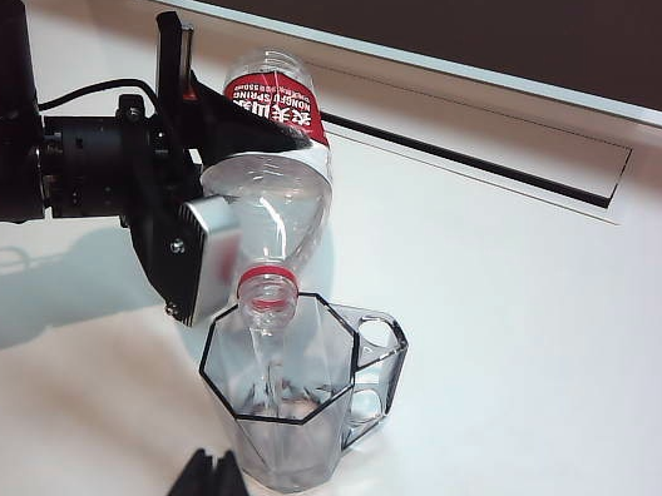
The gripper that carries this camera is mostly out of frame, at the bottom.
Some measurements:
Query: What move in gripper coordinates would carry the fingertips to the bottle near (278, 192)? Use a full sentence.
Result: The hand-frame displacement from the fingertips to the bottle near (278, 192) is 9 mm to the right, 40 mm down and 194 mm forward.
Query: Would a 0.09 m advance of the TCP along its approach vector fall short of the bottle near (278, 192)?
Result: Yes.
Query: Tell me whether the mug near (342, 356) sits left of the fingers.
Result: No.
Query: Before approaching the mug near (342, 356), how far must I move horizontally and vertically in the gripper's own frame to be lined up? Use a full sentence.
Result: To center the mug near (342, 356) on the tool axis, the gripper moves 45 mm to the right and 129 mm down.
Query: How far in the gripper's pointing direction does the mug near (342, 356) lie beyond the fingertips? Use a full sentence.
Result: Depth-wise, along the approach, the mug near (342, 356) lies in front of the fingers by 175 mm.
